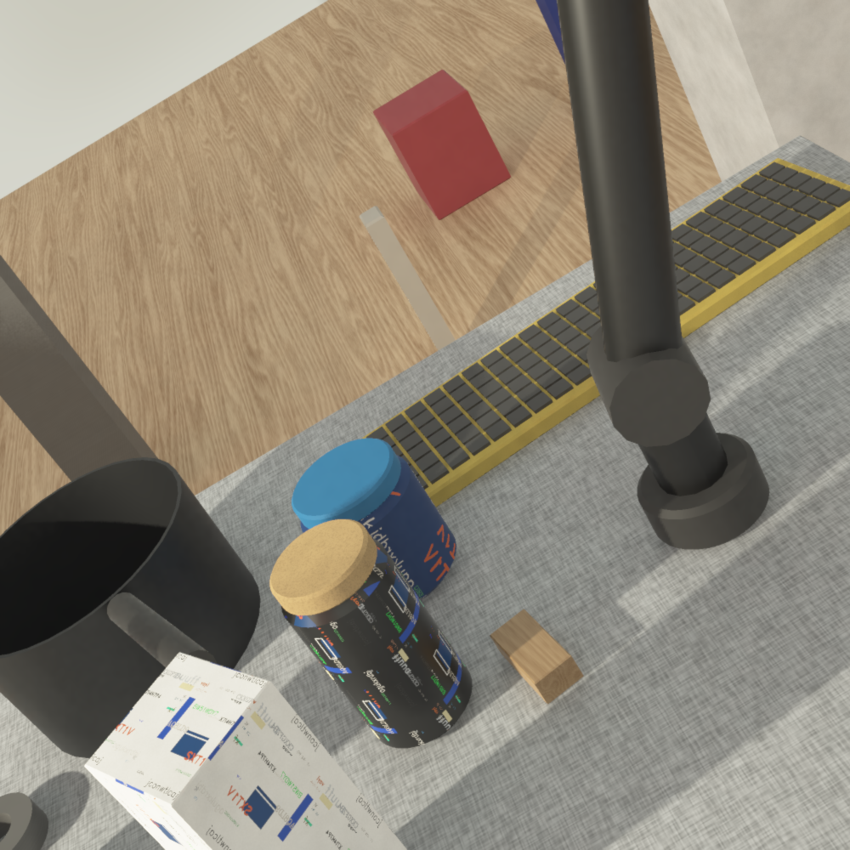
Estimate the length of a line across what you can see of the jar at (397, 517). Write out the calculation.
True size ≈ 11.8 cm
Edge pixels: (309, 467), (456, 551)
Size in the image = sqrt((456 - 309)^2 + (551 - 467)^2) = 169 px
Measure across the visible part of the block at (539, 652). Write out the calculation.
True size ≈ 2.9 cm
Edge pixels: (519, 672), (554, 639)
Size in the image = sqrt((554 - 519)^2 + (672 - 639)^2) = 48 px
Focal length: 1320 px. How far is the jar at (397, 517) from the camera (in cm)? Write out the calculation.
Distance from the camera = focal length * true size / size in the image = 1320 * 11.8 / 169 = 92.2 cm
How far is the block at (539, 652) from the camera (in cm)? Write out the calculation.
Distance from the camera = focal length * true size / size in the image = 1320 * 2.9 / 48 = 79.8 cm
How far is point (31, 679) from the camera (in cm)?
89.9
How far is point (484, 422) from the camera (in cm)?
101.5
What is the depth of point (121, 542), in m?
1.08
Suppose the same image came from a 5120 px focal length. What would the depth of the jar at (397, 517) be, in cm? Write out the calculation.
Distance from the camera = focal length * true size / size in the image = 5120 * 11.8 / 169 = 357.5 cm
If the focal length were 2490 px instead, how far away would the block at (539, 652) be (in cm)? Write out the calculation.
Distance from the camera = focal length * true size / size in the image = 2490 * 2.9 / 48 = 150.4 cm
